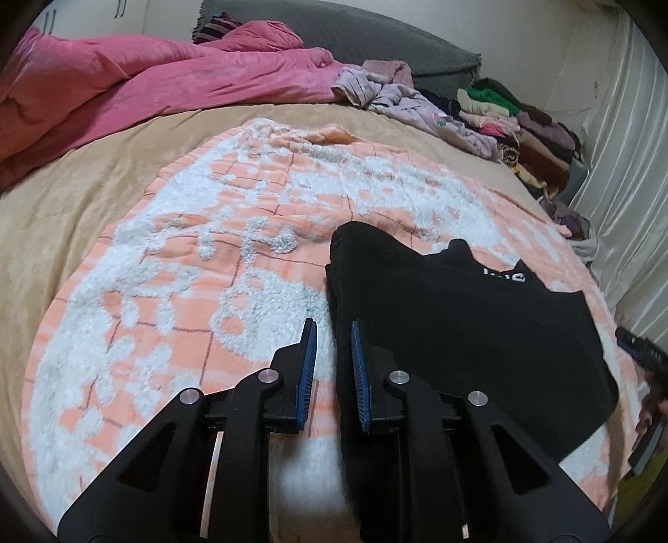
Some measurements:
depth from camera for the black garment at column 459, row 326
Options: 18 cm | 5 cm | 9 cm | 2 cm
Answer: 18 cm
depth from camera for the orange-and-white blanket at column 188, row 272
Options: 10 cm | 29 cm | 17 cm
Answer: 17 cm
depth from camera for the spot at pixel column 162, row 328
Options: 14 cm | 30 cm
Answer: 14 cm
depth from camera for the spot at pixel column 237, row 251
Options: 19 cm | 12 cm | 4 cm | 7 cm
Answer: 19 cm
